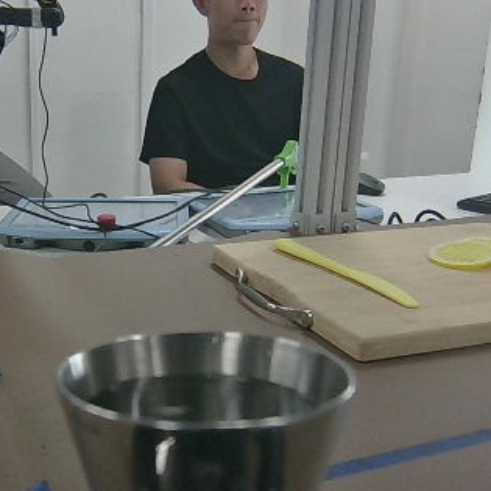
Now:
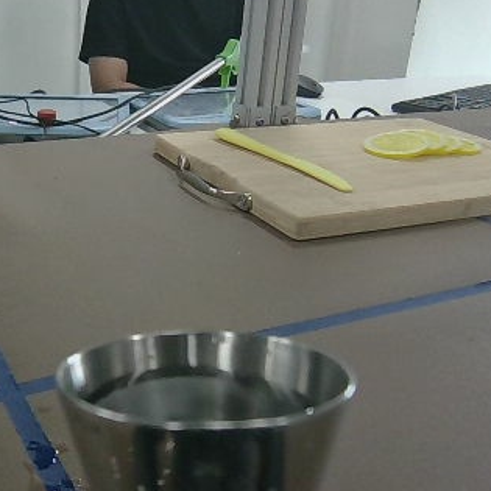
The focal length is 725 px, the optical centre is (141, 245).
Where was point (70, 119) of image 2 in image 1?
[130, 223]
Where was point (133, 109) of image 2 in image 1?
[192, 212]
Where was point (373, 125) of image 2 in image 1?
[437, 231]
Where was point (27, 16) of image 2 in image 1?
[90, 119]
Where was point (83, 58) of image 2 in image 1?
[144, 159]
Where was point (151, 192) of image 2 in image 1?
[209, 307]
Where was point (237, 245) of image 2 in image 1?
hidden
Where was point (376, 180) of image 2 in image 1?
[443, 294]
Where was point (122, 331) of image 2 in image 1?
hidden
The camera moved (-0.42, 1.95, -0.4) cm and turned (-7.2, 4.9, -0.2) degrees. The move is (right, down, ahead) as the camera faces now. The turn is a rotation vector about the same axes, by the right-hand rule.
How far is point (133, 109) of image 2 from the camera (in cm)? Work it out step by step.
In image 1: (192, 212)
Lens distortion: small
With the camera's turn undone = (192, 212) rotated by (7.2, -4.9, 0.2) degrees = (130, 120)
Shift in y = 120 − 109 = 11 px
Pixels from centre = 120 − 245 = -125 px
Depth = (focal length × move down − pixels from centre × move ahead) / shift = (725 × 1.95 − (-125) × (-0.4)) / 11 = (1413.75 − 50) / 11 = 1363.75 / 11 = 124.0 cm
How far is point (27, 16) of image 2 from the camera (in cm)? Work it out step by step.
In image 1: (90, 119)
Lens distortion: small
With the camera's turn undone = (90, 119) rotated by (7.2, -4.9, 0.2) degrees = (25, 20)
Shift in y = 20 − 16 = 4 px, too small to triangulate
Depth ≈ 257.3 cm
